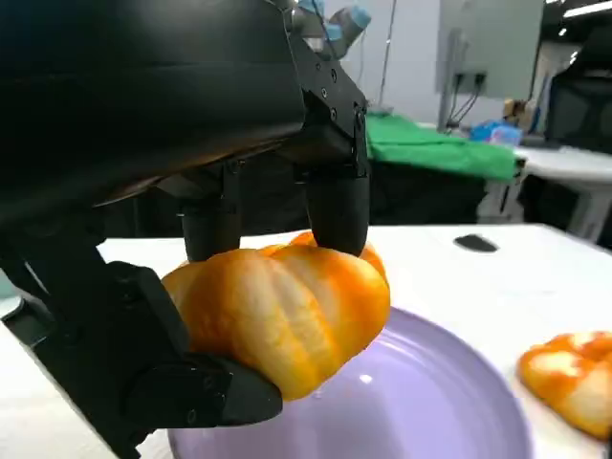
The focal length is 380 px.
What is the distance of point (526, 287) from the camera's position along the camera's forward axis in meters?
0.430

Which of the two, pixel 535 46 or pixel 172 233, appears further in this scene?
pixel 535 46

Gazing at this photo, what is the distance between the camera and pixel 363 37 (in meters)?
1.952

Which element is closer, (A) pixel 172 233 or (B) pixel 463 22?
(A) pixel 172 233

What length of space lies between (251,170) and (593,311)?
55.3 centimetres

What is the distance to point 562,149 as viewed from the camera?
136.4 cm

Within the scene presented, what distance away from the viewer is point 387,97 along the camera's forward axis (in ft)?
6.815

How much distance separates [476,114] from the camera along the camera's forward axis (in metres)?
1.907

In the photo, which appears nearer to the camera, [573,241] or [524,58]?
[573,241]

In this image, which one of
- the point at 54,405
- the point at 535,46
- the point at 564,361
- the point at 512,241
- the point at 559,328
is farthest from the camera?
the point at 535,46

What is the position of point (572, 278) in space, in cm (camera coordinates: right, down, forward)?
(32.3, 5.9, 46.0)

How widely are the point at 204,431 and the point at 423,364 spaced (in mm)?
156

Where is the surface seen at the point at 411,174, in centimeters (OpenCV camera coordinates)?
(21.6, -12.2, 80.9)

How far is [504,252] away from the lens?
1.738 ft

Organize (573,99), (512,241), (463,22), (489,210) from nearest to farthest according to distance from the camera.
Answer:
(512,241) → (489,210) → (463,22) → (573,99)

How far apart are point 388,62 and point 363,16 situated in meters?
0.807

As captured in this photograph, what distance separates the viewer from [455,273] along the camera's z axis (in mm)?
449

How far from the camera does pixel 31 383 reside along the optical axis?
229 mm

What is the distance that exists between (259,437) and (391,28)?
7.031ft

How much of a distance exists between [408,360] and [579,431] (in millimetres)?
111

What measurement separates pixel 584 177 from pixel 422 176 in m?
0.484

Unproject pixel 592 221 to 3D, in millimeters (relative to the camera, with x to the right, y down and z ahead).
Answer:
(790, -27, 1046)

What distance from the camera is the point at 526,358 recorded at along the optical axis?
0.901 feet
